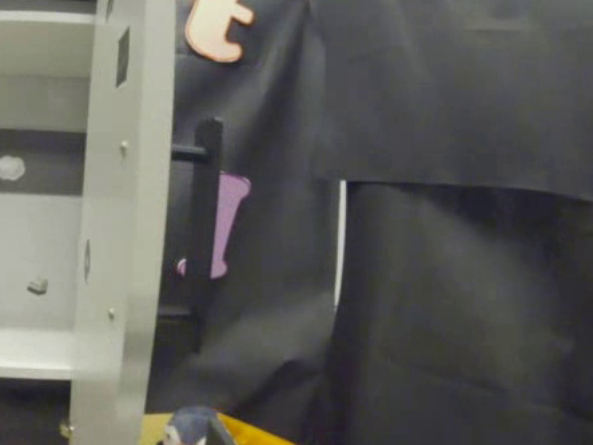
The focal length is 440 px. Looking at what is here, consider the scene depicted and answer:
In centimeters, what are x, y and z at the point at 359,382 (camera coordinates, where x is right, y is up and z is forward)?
(18.6, -41.8, 98.5)

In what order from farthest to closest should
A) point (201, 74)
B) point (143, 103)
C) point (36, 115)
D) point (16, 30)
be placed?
point (201, 74) → point (36, 115) → point (16, 30) → point (143, 103)

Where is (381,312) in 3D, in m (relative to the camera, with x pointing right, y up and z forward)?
(0.211, -0.220, 0.978)

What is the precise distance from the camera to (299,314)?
118.0cm

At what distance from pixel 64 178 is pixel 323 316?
851mm

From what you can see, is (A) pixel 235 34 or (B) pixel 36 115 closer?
(B) pixel 36 115

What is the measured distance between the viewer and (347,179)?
3.537 ft

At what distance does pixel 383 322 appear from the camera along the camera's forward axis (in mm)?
971

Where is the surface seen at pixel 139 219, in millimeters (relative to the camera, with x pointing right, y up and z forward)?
(-68, 2, 178)

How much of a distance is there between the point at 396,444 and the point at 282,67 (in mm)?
1078

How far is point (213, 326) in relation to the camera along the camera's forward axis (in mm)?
1056

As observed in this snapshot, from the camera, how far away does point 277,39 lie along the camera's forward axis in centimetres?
110.8

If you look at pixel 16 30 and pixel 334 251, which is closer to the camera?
pixel 16 30

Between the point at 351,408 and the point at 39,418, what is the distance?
737 mm

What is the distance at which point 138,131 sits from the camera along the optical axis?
0.18 metres

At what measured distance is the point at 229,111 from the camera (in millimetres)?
1038

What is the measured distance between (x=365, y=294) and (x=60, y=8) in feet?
3.04

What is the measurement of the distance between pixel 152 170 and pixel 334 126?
98.6cm

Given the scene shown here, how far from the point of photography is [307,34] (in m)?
1.16

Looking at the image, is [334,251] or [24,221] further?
[334,251]

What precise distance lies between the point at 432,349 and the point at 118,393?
2.727 feet

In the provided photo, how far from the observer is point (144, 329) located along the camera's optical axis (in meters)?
0.18

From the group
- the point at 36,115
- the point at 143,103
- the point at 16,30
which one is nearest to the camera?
the point at 143,103
